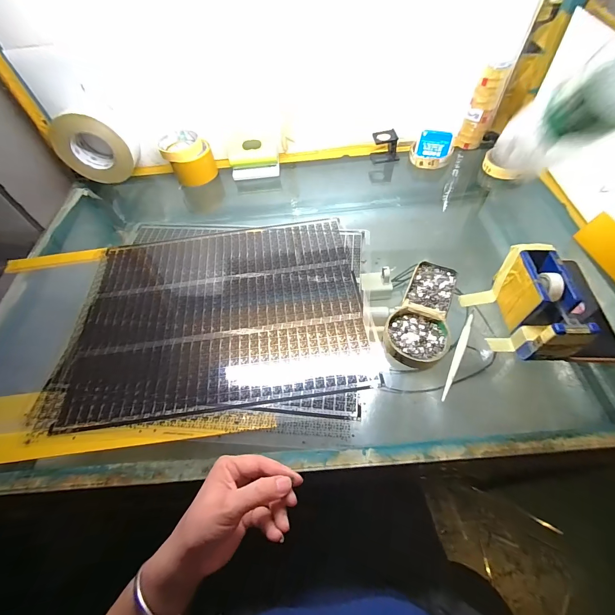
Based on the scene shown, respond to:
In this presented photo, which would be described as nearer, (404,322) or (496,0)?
(404,322)

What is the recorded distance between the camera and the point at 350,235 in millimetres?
551

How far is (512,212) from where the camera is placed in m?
0.763

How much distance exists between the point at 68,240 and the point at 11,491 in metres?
0.539

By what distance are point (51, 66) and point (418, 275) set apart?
2.471 ft

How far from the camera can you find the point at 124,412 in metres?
0.408

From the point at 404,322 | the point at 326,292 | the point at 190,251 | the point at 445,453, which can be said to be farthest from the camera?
the point at 190,251

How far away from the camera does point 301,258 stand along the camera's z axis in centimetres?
53.0

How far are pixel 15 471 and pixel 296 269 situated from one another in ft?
1.471

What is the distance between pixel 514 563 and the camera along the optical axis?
944mm

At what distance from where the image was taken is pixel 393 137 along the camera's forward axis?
641 millimetres

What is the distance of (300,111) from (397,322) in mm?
525

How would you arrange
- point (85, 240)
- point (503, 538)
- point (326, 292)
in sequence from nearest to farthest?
1. point (326, 292)
2. point (85, 240)
3. point (503, 538)

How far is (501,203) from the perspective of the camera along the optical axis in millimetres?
800

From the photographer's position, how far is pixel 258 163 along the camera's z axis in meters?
0.667

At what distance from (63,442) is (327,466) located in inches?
12.91

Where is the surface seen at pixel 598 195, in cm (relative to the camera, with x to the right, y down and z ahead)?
(47.6, -18.4, 51.3)

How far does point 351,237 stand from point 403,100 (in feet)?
1.296

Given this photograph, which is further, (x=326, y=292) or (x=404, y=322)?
(x=326, y=292)

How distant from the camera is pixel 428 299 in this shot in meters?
0.455

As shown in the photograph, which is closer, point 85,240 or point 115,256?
point 115,256

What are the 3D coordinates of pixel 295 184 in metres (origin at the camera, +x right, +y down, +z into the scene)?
(-0.031, -0.308, 0.789)

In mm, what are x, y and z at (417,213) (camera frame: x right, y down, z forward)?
(298, -255, 853)
